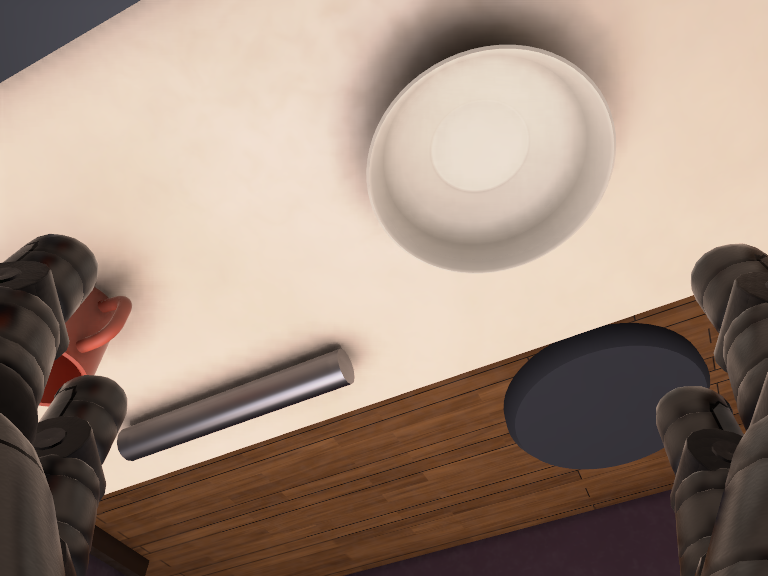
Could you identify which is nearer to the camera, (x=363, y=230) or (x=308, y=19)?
(x=308, y=19)

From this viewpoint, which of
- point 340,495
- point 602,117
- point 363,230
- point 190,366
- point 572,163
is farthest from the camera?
point 340,495

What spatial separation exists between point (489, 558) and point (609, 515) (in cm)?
54.0

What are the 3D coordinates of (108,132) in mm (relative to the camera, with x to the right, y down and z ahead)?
(-201, -113, 417)

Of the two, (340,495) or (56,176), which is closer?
(56,176)

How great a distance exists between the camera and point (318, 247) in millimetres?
485

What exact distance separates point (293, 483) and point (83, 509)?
2275 millimetres

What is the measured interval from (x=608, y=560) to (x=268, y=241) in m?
2.329

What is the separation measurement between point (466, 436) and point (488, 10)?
1883mm

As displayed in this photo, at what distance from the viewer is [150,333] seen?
539 millimetres

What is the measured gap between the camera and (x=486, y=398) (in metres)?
1.971

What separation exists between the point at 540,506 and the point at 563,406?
4.533ft

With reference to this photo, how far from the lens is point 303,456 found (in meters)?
2.138

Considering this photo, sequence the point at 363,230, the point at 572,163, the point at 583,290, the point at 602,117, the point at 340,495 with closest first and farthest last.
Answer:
the point at 602,117 < the point at 572,163 < the point at 363,230 < the point at 583,290 < the point at 340,495

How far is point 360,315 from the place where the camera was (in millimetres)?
534

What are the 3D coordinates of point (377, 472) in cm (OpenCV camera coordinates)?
(-2.5, 71.5, 221.7)

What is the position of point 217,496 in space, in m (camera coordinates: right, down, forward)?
(-0.664, 0.831, 2.281)

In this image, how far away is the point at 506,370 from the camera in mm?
1888

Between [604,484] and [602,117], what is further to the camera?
[604,484]

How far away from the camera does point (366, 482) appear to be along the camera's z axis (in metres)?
2.255

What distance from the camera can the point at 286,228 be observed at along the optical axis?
47.3 cm

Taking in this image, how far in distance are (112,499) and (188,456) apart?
1.935 metres

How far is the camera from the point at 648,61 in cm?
39.9
